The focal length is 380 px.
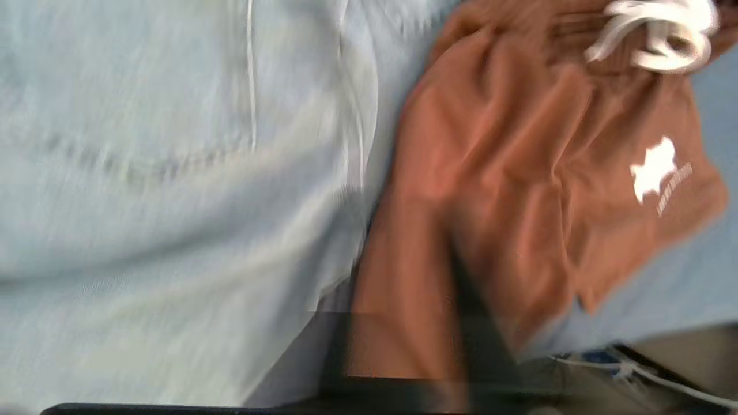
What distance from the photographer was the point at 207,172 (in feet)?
0.798

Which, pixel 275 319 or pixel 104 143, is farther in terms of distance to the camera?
pixel 275 319

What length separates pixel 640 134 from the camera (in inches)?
15.53

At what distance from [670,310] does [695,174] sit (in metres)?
0.237

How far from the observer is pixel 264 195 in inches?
10.24

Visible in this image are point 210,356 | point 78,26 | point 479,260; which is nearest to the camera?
point 78,26

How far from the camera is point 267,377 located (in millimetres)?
321

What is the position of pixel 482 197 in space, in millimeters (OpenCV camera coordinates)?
(101, -13, 336)

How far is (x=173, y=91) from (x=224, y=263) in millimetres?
112

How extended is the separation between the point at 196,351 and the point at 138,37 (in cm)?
21.5

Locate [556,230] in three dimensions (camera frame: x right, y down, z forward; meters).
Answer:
(0.178, 0.017, 0.359)

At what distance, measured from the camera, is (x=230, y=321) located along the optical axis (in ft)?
0.941

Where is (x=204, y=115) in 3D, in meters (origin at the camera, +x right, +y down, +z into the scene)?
(-0.103, -0.060, 0.234)

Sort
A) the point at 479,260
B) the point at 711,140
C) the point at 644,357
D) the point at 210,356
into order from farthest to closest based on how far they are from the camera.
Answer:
the point at 644,357 > the point at 711,140 > the point at 479,260 > the point at 210,356

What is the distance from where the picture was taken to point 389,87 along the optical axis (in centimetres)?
27.8

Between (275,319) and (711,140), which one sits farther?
(711,140)

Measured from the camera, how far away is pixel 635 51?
0.349m

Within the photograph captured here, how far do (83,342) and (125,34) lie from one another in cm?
19.1

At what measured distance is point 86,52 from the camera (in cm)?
20.5

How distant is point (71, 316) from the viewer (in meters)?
0.225

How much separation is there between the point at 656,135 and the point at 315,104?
38.5 centimetres

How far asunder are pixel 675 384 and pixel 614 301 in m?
1.013

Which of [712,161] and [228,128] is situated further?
[712,161]
